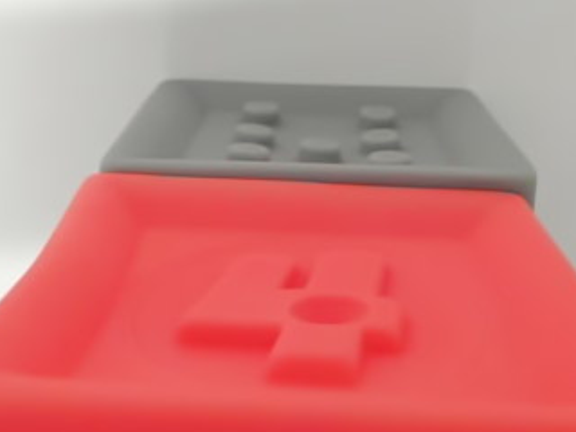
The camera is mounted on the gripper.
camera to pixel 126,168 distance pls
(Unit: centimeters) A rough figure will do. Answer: About 11 cm
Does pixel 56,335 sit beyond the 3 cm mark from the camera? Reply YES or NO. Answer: YES
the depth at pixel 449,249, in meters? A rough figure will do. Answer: About 0.11 m
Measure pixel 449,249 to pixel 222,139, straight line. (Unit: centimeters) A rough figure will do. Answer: About 4 cm
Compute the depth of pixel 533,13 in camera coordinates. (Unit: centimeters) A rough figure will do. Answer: About 16 cm
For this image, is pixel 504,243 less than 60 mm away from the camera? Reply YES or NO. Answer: NO
